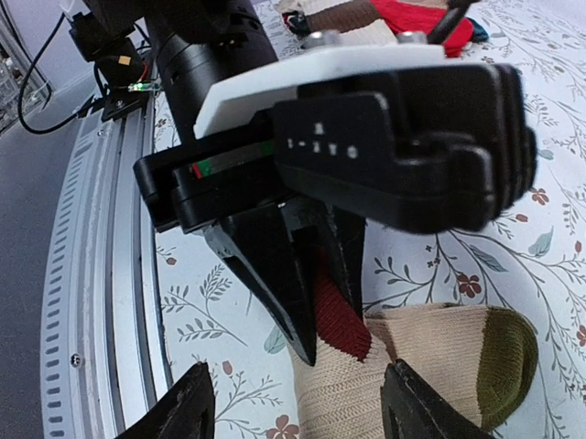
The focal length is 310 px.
> What's the 3D distance the point at (101,408) to the point at (334,248)?
(A) 49.7 cm (B) 30.4 cm (C) 18.6 cm (D) 11.4 cm
(C) 18.6 cm
> What's the 3D distance the point at (65,144) to the point at (529,168)?
(A) 48.2 cm (B) 90.5 cm (C) 170.0 cm
(A) 48.2 cm
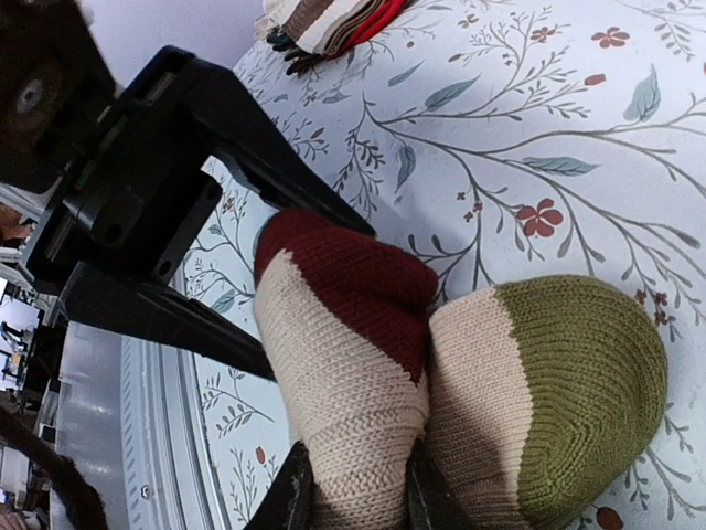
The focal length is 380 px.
> What's the 3D distance the point at (579,253) to the point at (158,22)?
(A) 38.2 cm (B) 21.1 cm (C) 69.1 cm
(C) 69.1 cm
> What's the 3D distance the point at (105,179) to the point at (81,430)?
(A) 43.3 cm (B) 23.3 cm
(A) 43.3 cm
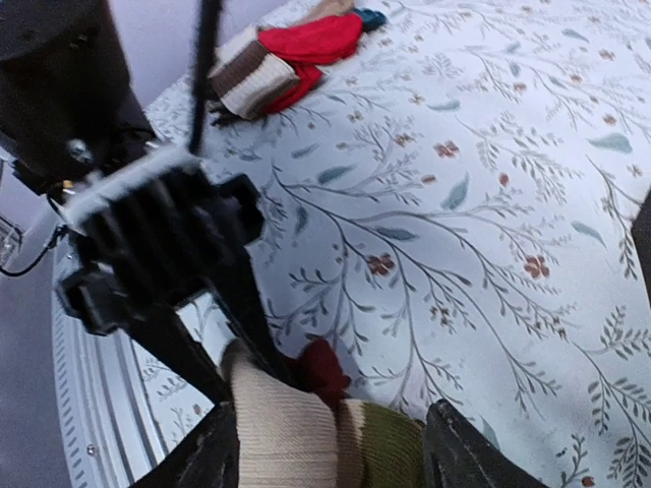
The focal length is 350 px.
> What's the 3D distance the point at (499,449) to the point at (230,244)?
(A) 5.4 cm (B) 8.8 cm (C) 23.4 cm (D) 14.4 cm
(D) 14.4 cm
> What's the 3D distance the point at (603,96) to the point at (249,301)?
(A) 28.5 cm (B) 12.7 cm (C) 42.7 cm (D) 19.0 cm
(A) 28.5 cm
